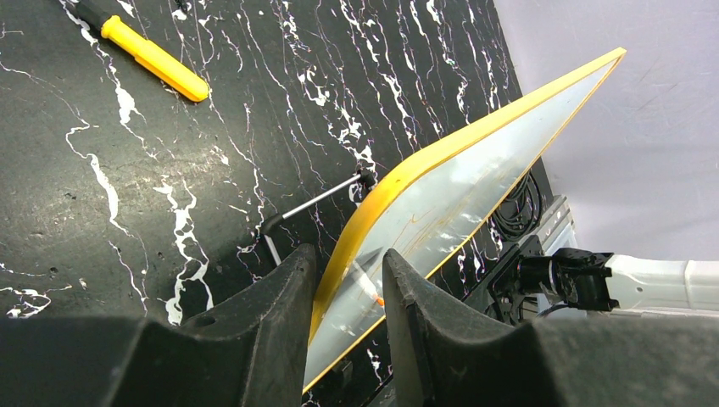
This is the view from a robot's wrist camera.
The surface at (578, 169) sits 0.772 meters from the camera.
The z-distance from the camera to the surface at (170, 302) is 0.280 meters.
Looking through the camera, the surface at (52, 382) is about 0.030 meters away.
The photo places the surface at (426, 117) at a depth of 0.526 meters.
